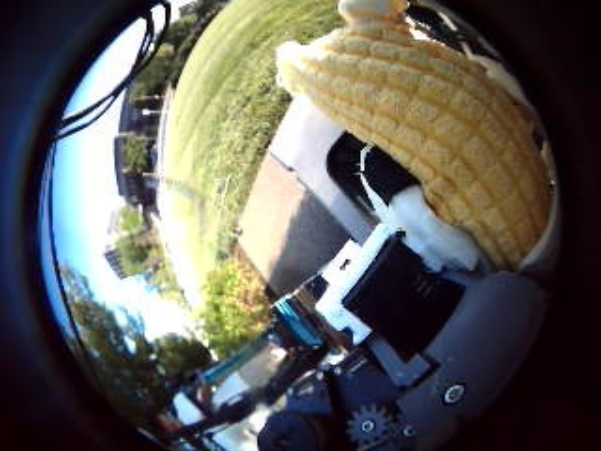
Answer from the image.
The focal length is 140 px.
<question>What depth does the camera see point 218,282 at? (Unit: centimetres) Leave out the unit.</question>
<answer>172.5</answer>
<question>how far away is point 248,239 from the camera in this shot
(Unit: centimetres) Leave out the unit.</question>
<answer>182.0</answer>
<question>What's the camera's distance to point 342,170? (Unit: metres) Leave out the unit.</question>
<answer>0.300</answer>
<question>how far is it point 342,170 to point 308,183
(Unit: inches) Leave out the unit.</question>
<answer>6.7</answer>
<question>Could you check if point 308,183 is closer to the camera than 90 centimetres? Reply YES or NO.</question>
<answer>YES.</answer>
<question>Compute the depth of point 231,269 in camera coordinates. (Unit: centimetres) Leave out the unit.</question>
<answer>195.3</answer>
